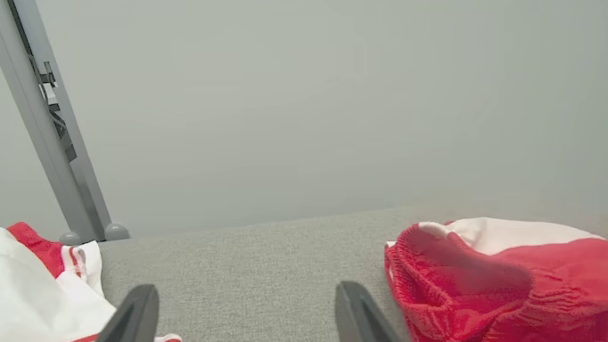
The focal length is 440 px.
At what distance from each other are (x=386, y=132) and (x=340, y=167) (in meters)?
0.084

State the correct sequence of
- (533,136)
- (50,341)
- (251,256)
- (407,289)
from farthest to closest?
(533,136), (251,256), (407,289), (50,341)

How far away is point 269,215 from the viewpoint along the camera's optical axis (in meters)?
0.714

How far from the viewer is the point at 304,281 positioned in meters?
0.314

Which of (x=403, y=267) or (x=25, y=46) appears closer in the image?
(x=403, y=267)

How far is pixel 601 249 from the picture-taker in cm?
28.0

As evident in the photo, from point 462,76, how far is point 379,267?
417 millimetres

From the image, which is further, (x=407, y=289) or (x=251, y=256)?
(x=251, y=256)

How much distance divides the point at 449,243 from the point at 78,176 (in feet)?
1.942

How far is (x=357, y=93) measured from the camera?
0.652m

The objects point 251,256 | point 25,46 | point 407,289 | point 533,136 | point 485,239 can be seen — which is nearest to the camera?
point 407,289

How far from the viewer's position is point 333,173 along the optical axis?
69.7cm

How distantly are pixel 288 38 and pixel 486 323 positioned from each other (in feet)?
1.569

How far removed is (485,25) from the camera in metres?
0.635

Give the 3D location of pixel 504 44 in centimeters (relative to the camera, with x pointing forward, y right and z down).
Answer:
(64.9, 26.3, -16.5)

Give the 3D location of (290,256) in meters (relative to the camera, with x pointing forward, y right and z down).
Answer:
(0.353, -0.011, 0.069)

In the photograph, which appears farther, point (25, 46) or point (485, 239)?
point (25, 46)

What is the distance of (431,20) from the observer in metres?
0.625

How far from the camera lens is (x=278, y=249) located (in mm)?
365

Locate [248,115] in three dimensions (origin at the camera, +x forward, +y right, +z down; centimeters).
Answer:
(64.6, -8.1, -7.9)

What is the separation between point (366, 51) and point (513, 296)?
46.6 cm

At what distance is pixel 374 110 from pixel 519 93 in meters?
0.201

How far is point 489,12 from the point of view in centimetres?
63.0
